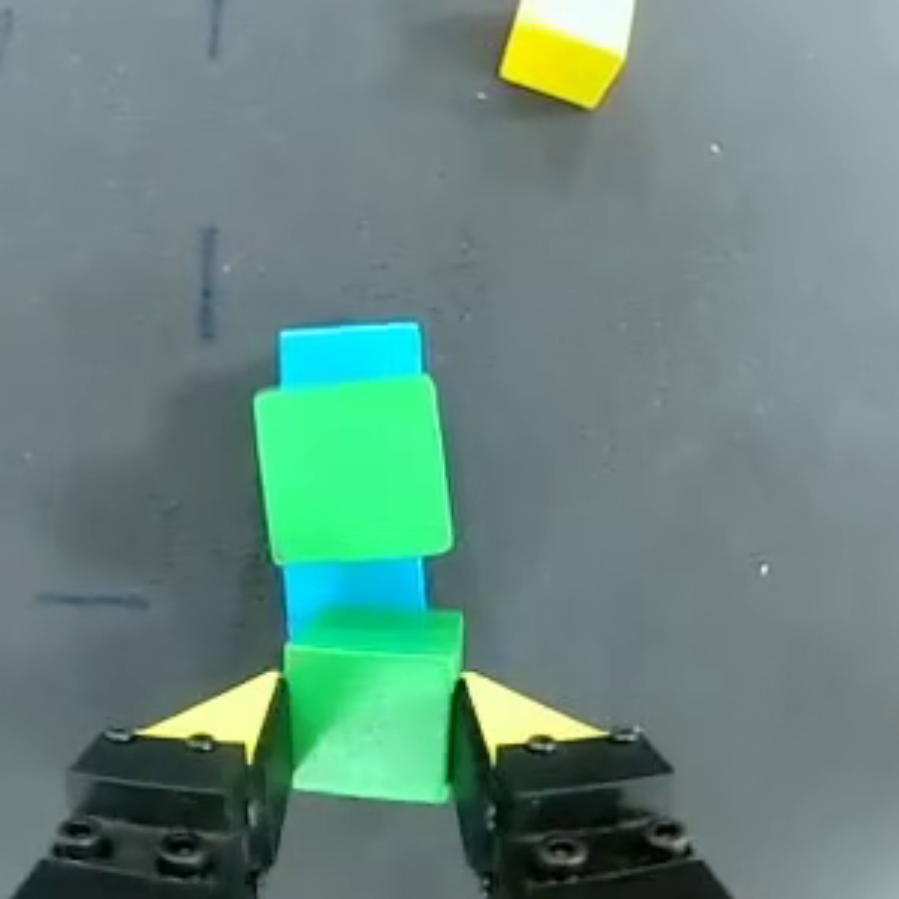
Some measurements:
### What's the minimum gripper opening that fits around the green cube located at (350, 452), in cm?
About 2.9 cm across.

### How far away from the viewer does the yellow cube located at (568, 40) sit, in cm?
Maybe 13.3 cm.

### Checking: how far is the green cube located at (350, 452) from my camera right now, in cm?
10.2 cm, roughly.

